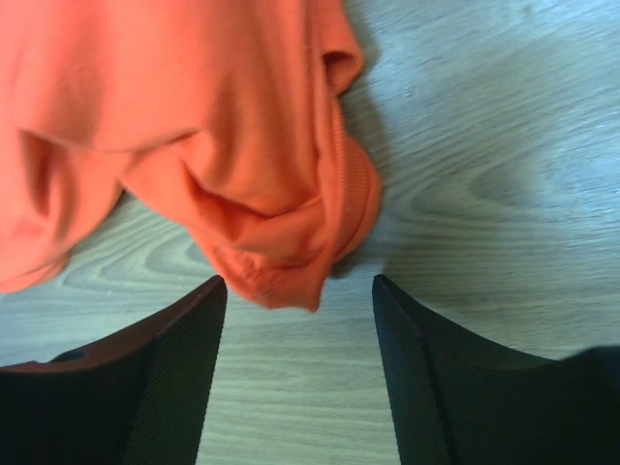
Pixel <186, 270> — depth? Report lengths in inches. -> 7.9
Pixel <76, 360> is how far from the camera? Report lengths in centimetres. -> 7.1
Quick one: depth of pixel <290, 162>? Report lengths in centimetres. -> 11.9
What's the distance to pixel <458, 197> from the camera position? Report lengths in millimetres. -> 128
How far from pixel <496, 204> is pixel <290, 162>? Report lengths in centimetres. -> 6.9
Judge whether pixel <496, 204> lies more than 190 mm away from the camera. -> no
